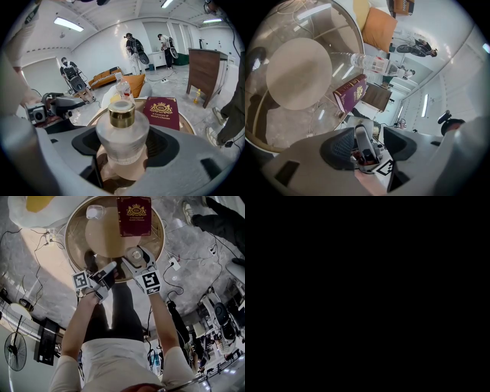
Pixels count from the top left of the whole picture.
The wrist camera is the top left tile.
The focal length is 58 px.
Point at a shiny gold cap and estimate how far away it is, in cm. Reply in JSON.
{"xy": [122, 113], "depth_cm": 5.9}
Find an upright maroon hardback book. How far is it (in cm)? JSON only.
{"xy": [162, 111], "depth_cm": 22.2}
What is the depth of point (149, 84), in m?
0.757
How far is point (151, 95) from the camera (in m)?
0.692
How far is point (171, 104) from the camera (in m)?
0.227
